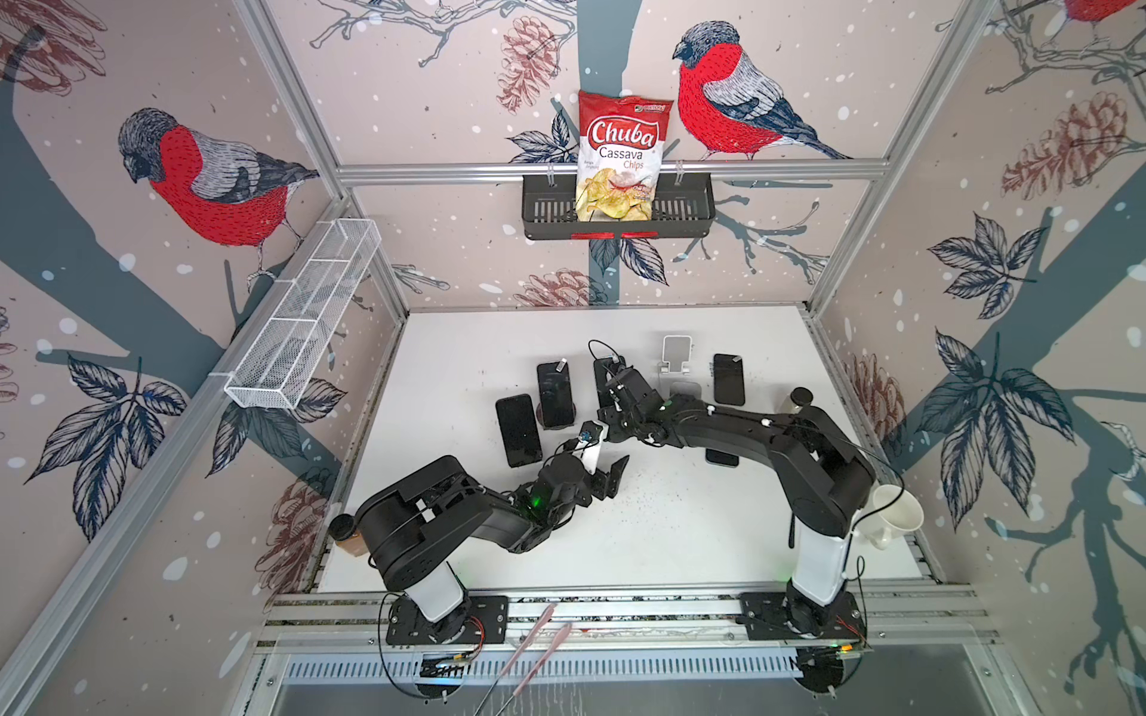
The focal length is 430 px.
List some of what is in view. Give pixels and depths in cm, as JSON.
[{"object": "red cassava chips bag", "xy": [621, 139], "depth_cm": 84.5}, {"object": "pink tongs", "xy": [533, 675], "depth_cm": 68.2}, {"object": "white right phone stand", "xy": [675, 354], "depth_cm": 102.1}, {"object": "white wire mesh basket", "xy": [279, 362], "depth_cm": 71.9}]
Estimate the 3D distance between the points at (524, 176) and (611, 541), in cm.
76.9
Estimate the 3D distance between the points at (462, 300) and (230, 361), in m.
0.636
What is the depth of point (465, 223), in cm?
107.1
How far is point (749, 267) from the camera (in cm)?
119.6
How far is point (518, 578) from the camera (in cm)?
81.0
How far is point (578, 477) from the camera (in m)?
0.685
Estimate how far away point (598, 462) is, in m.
0.776
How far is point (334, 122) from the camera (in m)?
0.877
